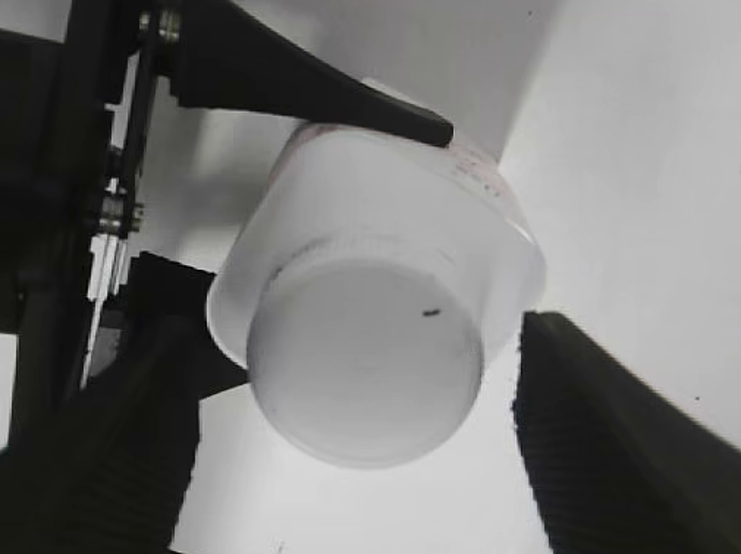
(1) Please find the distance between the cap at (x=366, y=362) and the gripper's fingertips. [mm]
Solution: roughly 10 mm
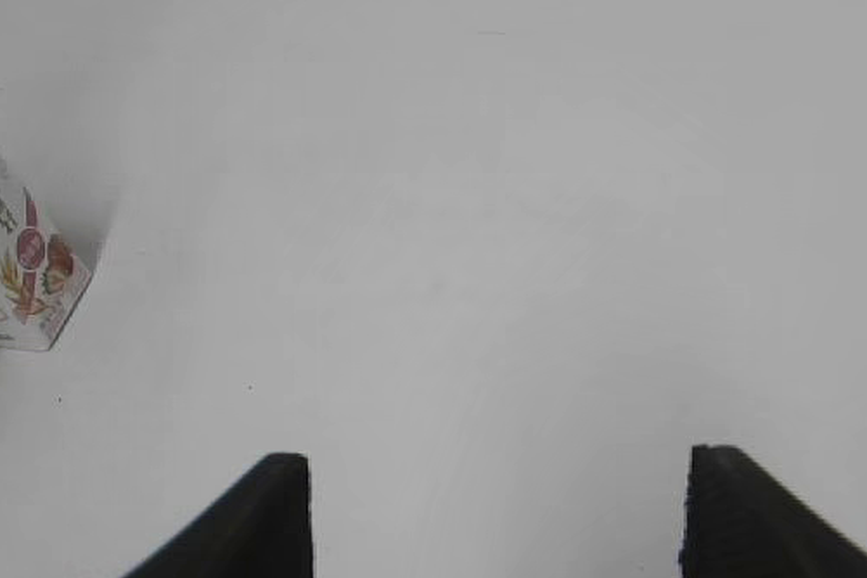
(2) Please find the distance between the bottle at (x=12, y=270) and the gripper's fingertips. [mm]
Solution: roughly 353 mm
